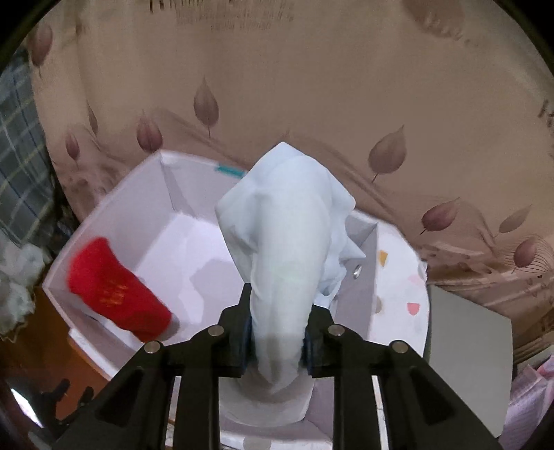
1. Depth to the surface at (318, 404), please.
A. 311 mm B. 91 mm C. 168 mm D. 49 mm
C
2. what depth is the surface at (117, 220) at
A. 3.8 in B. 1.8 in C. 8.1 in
C
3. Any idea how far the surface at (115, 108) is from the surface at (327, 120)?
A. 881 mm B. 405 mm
B
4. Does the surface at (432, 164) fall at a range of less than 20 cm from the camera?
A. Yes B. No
B
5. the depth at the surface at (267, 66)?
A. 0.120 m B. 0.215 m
B
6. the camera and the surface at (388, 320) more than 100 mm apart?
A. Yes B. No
A
